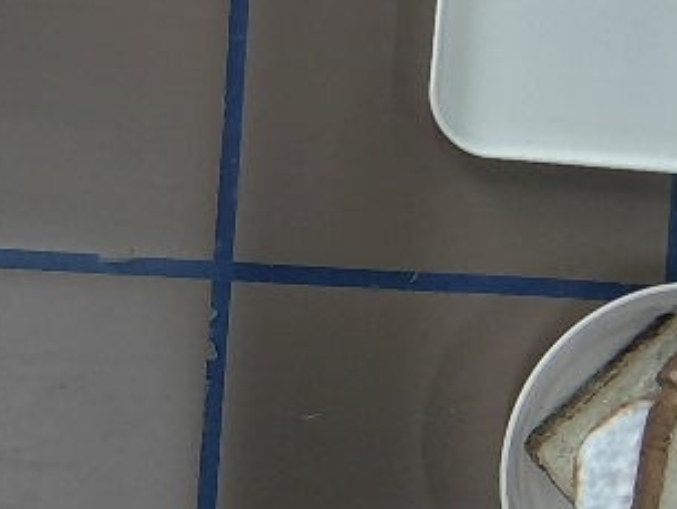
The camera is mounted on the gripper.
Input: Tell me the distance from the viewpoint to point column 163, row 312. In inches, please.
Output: 21.0 in or so.
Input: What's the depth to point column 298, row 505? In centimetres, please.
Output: About 55.1 cm.
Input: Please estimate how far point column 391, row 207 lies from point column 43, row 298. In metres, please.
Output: Close to 0.188 m.
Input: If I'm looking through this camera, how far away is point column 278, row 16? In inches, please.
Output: It's 20.8 in away.
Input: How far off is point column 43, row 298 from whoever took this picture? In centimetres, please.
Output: Somewhere near 52.3 cm.
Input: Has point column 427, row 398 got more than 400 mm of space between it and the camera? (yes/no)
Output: yes
